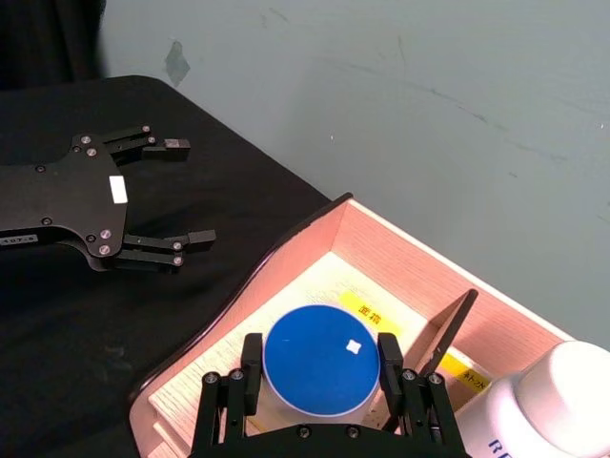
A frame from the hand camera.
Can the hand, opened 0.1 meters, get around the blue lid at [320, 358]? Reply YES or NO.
YES

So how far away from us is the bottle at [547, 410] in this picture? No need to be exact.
0.14 meters

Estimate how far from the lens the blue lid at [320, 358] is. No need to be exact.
0.15 meters

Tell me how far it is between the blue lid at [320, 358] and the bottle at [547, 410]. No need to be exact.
0.08 meters

